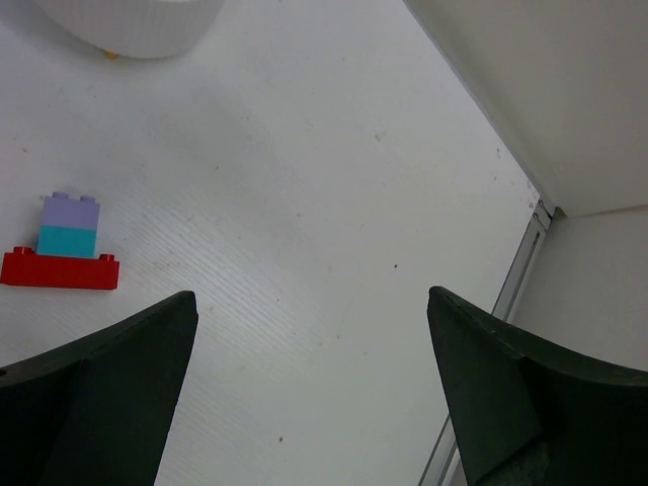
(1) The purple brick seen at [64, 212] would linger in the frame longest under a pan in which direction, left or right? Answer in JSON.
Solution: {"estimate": "left"}
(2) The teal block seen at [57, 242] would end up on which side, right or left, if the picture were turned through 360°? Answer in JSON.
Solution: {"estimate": "left"}
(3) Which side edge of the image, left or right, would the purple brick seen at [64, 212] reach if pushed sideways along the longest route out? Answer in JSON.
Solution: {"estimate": "right"}
